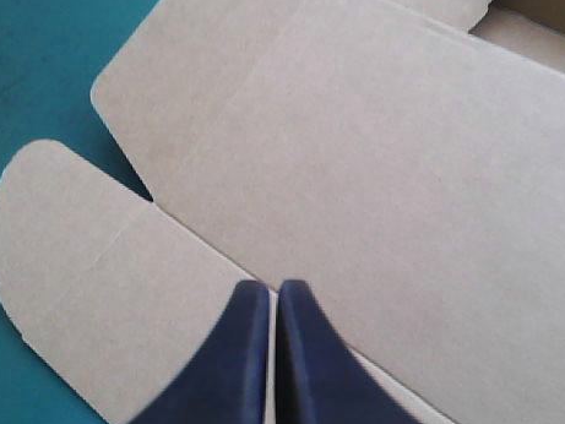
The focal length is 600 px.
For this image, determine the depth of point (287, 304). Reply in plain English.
Its depth is about 0.108 meters.

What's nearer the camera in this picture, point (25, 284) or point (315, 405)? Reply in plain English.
Closer: point (315, 405)

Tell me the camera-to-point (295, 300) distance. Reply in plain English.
Close to 0.111 meters.

